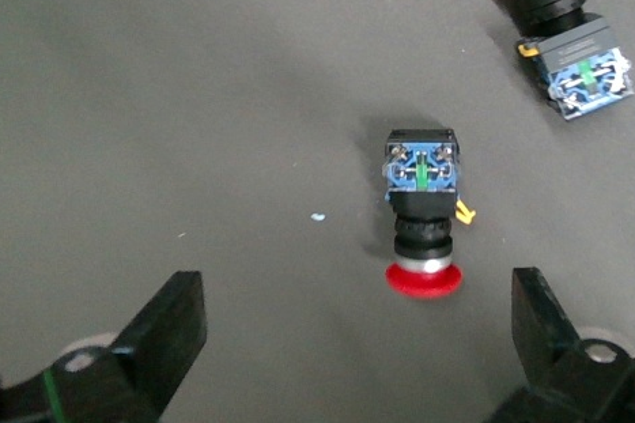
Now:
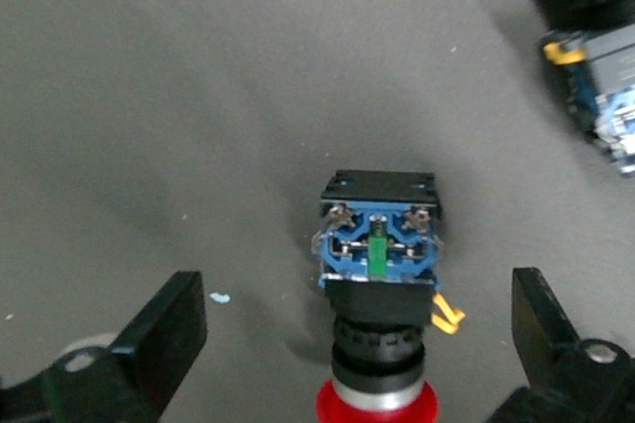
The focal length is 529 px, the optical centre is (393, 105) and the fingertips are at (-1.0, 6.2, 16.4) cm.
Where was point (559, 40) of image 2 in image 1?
[524, 42]
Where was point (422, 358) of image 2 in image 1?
[450, 240]
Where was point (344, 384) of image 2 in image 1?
[403, 256]
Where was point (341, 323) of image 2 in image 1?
[400, 220]
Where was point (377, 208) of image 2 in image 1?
[420, 146]
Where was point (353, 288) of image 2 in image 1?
[408, 196]
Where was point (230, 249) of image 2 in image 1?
[325, 184]
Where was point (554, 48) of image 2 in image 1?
[522, 47]
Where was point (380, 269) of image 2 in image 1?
[423, 184]
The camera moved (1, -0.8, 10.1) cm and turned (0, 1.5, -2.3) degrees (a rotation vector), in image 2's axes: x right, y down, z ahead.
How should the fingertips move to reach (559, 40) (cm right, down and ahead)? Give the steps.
Match in image 1: (524, 42)
Lens distortion: small
With the camera's turn undone = (524, 42) rotated by (0, -1.5, 2.3) degrees = (512, 47)
Disparity in x = 512 − 559 = -47 px
Pixels from centre = 512 − 393 = 119 px
Depth = (focal length × move right − pixels from centre × move ahead) ÷ disparity = (529 × 1 − 119 × 10.1) ÷ (-47) = (529 − 1201.9) ÷ (-47) = -672.9 ÷ (-47) = 14.3 cm
Right of the camera = (x − centre x) × depth ÷ focal length = (559 − 393) × 14.3 ÷ 529 = 4.5 cm
Down from the camera = (y − centre y) × depth ÷ focal length = (40 − 105) × 14.3 ÷ 529 = -1.8 cm
Offset = (right, down, depth) − fingertips = (4.5, -1.8, 14.3) − (-1.0, 6.2, 16.4) = (5.5, -8.0, -2.1) cm
If I closed now, would that point be between the fingertips? no
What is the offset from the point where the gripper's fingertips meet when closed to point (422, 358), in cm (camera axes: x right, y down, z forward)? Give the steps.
Match in image 1: (450, 240)
Lens distortion: small
With the camera's turn undone = (450, 240) rotated by (0, -1.5, 2.3) degrees = (431, 242)
Disparity in y = 242 − 358 = -116 px
Pixels from centre = 242 − 105 = 137 px
Depth = (focal length × move down − pixels from centre × move ahead) ÷ disparity = (529 × (-0.8) − 137 × 10.1) ÷ (-116) = (-423.2 − 1383.7) ÷ (-116) = -1806.9 ÷ (-116) = 15.6 cm
Right of the camera = (x − centre x) × depth ÷ focal length = (422 − 393) × 15.6 ÷ 529 = 0.9 cm
Down from the camera = (y − centre y) × depth ÷ focal length = (358 − 105) × 15.6 ÷ 529 = 7.5 cm
Offset = (right, down, depth) − fingertips = (0.9, 7.5, 15.6) − (-1.0, 6.2, 16.4) = (1.9, 1.3, -0.8) cm
If I closed now, would that point be between the fingertips? maybe
